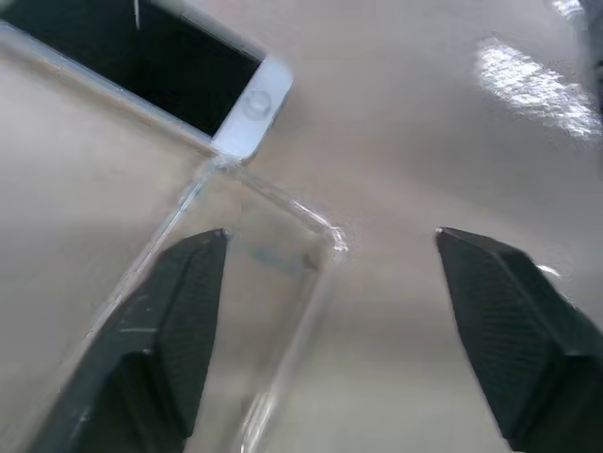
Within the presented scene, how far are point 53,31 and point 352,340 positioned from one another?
0.495 ft

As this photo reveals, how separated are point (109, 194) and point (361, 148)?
101 mm

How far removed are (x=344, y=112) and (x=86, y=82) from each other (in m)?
0.102

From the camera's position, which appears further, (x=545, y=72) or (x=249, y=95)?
(x=545, y=72)

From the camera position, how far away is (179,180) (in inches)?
5.00

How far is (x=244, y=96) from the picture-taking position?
14.7cm

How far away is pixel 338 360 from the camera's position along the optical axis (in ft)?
0.409

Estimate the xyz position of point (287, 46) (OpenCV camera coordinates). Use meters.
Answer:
(-0.006, -0.083, 0.168)

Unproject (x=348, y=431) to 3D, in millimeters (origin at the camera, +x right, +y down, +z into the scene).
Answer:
(15, 65, 118)

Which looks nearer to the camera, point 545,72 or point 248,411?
point 248,411

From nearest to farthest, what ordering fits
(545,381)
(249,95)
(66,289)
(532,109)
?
1. (545,381)
2. (66,289)
3. (249,95)
4. (532,109)

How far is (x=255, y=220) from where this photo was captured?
133mm

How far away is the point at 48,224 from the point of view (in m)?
0.108

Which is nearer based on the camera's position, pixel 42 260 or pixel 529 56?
pixel 42 260

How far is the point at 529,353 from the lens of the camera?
0.208ft

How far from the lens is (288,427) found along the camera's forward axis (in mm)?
112

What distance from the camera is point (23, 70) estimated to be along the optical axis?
12.1cm

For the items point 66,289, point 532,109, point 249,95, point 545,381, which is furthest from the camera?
point 532,109

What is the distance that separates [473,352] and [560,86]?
9.34 inches

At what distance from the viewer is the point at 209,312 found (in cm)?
8.9

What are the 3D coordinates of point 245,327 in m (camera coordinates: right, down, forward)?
(-0.018, 0.032, 0.118)

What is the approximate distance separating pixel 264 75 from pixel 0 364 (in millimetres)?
131

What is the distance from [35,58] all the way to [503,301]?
15.6 cm
